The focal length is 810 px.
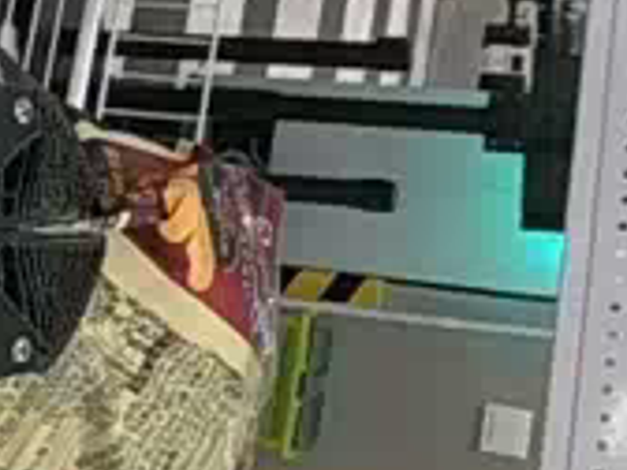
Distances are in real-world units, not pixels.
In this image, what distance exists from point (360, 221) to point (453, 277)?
0.306m

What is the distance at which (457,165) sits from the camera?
7.303ft

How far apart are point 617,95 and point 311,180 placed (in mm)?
1297

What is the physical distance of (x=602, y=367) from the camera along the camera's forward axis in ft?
1.500

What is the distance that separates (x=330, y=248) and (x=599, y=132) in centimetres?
182.4

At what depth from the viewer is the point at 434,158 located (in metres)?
2.246

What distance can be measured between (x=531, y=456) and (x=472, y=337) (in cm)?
33.7

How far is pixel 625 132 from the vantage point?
0.473m

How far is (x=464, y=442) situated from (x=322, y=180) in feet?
2.697

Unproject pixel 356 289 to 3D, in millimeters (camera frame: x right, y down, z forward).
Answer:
(121, 148, 2233)

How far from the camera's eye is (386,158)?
2.283 metres

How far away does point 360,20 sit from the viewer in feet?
15.135

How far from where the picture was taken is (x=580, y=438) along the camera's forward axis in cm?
45.5

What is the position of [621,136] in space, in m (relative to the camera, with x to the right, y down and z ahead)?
(0.185, -0.060, 0.473)

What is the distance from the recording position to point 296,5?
362.8cm

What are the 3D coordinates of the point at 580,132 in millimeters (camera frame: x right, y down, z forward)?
(162, -63, 481)

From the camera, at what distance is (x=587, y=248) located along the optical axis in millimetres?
470
